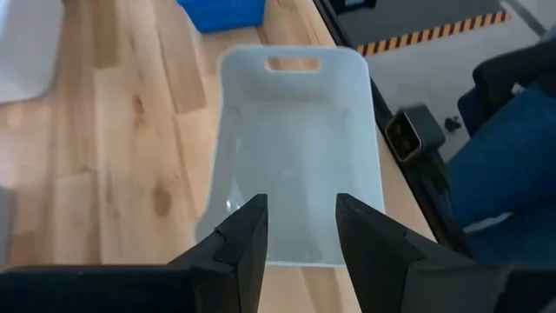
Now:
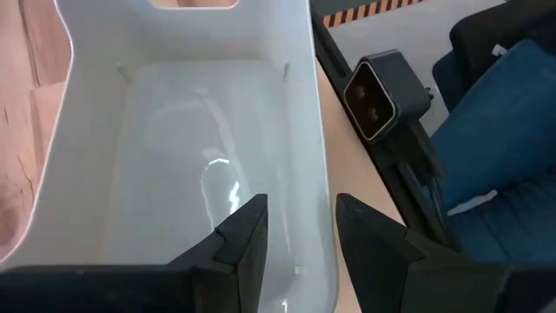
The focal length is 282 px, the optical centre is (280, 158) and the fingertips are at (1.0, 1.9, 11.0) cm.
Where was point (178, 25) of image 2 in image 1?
[278, 80]
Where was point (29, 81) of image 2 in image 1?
[172, 110]
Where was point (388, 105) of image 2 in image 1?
[416, 139]
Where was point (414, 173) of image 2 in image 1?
[433, 185]
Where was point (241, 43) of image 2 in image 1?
[317, 91]
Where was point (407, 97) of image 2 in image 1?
[429, 136]
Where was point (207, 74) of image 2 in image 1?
[290, 110]
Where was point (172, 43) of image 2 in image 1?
[270, 89]
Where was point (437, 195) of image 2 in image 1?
[449, 201]
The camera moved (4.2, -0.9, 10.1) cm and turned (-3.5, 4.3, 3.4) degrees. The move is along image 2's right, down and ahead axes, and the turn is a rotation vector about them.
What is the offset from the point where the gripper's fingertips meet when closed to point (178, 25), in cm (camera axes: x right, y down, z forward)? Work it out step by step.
In image 1: (278, 80)
Lens distortion: small
Corrected for the turn = (278, 80) rotated by (3.5, -4.3, -3.4) degrees = (251, 62)
Parallax in x = 251 − 178 = 73 px
Pixels from centre = 251 − 280 = -29 px
Depth = (focal length × move right − pixels from centre × move ahead) ÷ parallax = (282 × 4.2 − (-29) × 10.1) ÷ 73 = (1184.4 − (-292.9)) ÷ 73 = 1477.3 ÷ 73 = 20.2 cm
Right of the camera = (x − centre x) × depth ÷ focal length = (178 − 280) × 20.2 ÷ 282 = -7.3 cm
Down from the camera = (y − centre y) × depth ÷ focal length = (25 − 158) × 20.2 ÷ 282 = -9.5 cm
Offset = (right, down, depth) − fingertips = (-7.3, -9.5, 20.2) − (1.0, 1.9, 11.0) = (-8.3, -11.4, 9.2) cm
If I closed now, would that point be between the fingertips? no
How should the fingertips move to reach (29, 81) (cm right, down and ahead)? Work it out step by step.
In image 1: (172, 110)
Lens distortion: small
Corrected for the turn = (172, 110) rotated by (3.5, -4.3, -3.4) degrees = (142, 98)
Parallax in x = 142 − 29 = 113 px
Pixels from centre = 142 − 280 = -138 px
Depth = (focal length × move right − pixels from centre × move ahead) ÷ parallax = (282 × 4.2 − (-138) × 10.1) ÷ 113 = (1184.4 − (-1393.8)) ÷ 113 = 2578.2 ÷ 113 = 22.8 cm
Right of the camera ≈ -20.6 cm
Down from the camera ≈ -6.3 cm
Offset = (right, down, depth) − fingertips = (-20.6, -6.3, 22.8) − (1.0, 1.9, 11.0) = (-21.6, -8.2, 11.8) cm
If I closed now, would that point be between the fingertips? no
